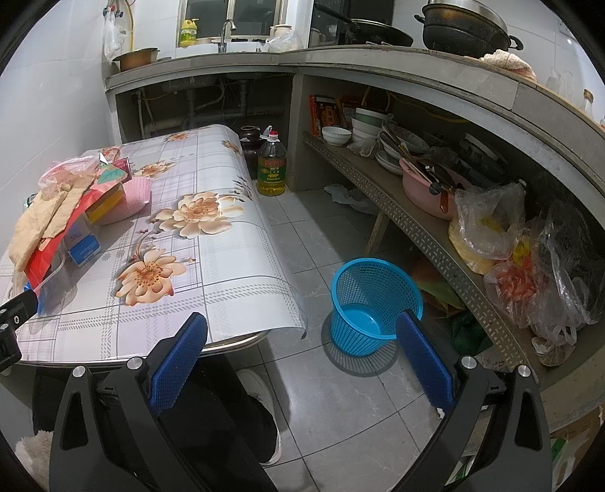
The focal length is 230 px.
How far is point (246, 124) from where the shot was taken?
4.518 feet

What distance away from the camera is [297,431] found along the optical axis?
1.558 ft

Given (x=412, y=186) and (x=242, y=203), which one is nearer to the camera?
(x=242, y=203)

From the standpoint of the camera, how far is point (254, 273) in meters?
0.238

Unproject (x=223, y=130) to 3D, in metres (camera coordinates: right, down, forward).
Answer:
(-0.250, -0.393, 0.664)

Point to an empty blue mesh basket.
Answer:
[374,303]

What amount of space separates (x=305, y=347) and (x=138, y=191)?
59.6 cm

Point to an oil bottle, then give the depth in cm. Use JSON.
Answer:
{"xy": [271, 167], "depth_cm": 112.8}

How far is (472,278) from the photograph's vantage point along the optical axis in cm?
41.1

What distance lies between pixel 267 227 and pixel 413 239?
41.8 cm

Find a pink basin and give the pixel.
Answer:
(427, 193)

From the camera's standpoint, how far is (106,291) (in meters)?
0.192

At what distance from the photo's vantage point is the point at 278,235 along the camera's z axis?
3.327ft

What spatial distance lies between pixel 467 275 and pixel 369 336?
0.266 metres

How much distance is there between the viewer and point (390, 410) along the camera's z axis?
0.518m

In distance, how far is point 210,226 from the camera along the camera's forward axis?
28.4 centimetres

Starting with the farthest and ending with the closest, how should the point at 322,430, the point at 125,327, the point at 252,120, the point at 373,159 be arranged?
1. the point at 252,120
2. the point at 373,159
3. the point at 322,430
4. the point at 125,327

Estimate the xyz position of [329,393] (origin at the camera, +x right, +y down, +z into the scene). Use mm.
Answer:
(82, 399, 560)

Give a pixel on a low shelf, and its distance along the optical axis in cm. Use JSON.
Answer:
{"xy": [416, 227], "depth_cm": 55.2}

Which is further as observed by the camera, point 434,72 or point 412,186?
point 412,186

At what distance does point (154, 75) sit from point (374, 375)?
1.557 meters
